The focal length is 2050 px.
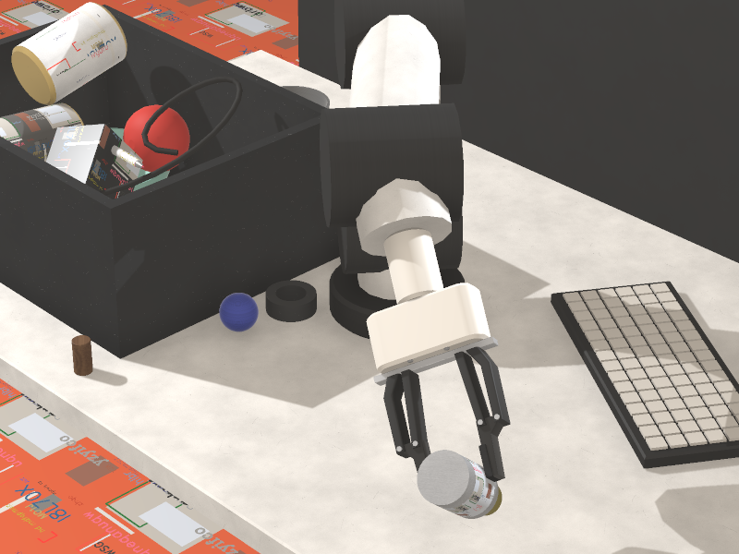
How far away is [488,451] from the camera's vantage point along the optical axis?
1.697 metres

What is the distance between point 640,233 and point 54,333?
25.84 inches

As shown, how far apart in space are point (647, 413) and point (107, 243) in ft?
1.774

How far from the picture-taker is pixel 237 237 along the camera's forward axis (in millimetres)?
2094

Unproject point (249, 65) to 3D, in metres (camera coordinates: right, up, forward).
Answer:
(-0.154, 0.273, 2.646)

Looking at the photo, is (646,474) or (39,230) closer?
(646,474)

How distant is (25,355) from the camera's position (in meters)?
2.045

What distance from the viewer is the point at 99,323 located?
2.046 meters

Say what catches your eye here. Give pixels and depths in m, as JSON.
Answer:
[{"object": "cylinder", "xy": [82, 355], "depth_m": 2.001}]

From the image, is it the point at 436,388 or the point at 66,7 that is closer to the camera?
the point at 436,388

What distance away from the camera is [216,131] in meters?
2.149

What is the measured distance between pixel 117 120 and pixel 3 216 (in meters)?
0.345

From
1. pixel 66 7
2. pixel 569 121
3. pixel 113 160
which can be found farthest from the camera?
pixel 66 7

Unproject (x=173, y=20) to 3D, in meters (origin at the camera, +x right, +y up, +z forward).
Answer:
(-0.430, 0.561, 4.496)

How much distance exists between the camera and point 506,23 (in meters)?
2.452

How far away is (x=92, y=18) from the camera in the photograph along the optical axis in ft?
7.401

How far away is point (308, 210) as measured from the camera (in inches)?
84.88

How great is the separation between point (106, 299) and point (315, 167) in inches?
10.68
